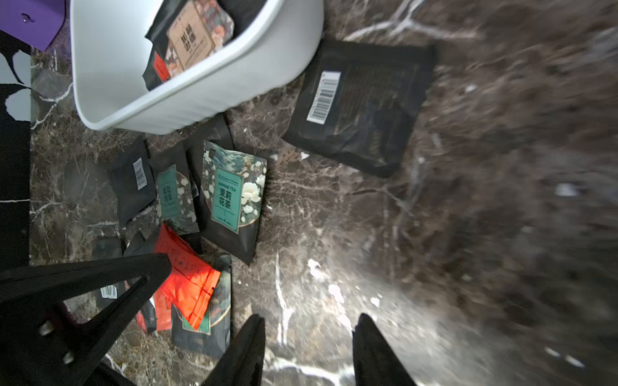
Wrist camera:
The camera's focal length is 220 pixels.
[INFO] grip width for the bag seen at (361, 97): 8.8 cm
[INFO] distance the barcode seen at (329, 81) to the bag seen at (361, 97): 2.9 cm
[INFO] the bag seen at (361, 97) z-depth: 15.0 cm
